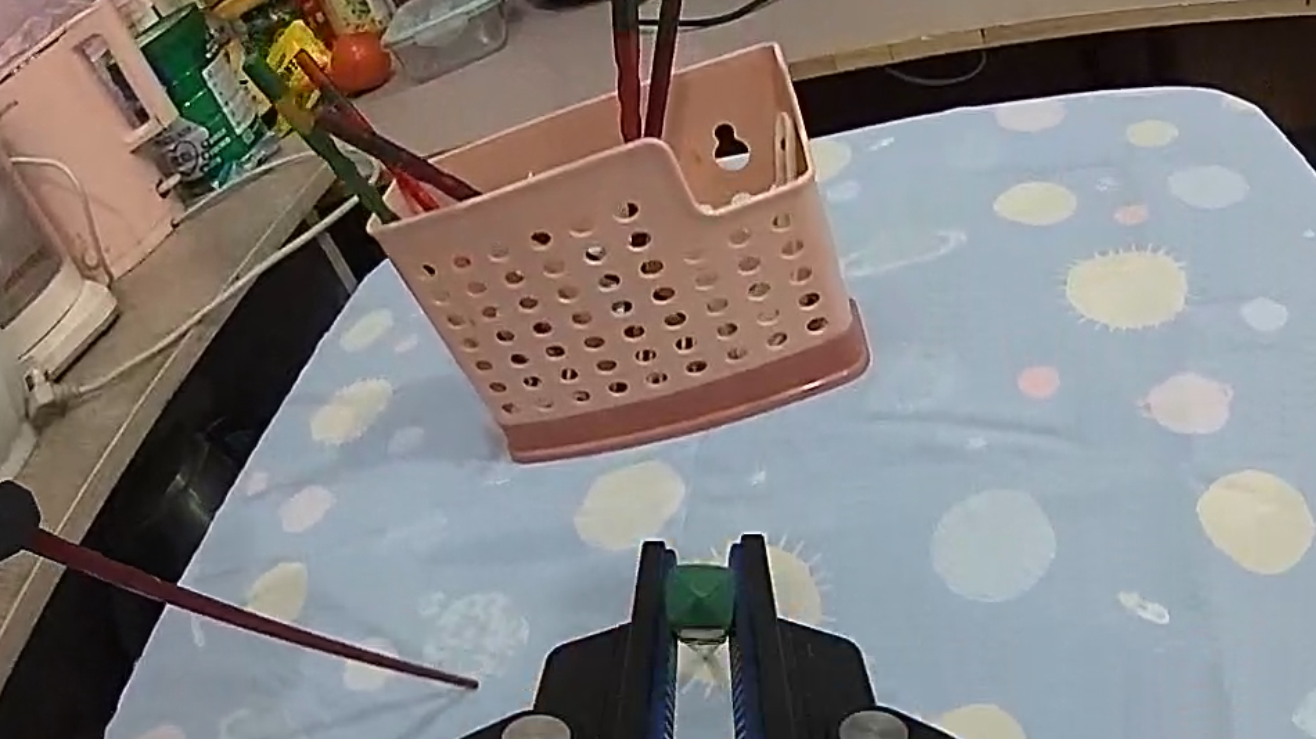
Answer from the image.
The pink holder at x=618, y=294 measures eighteen centimetres across.
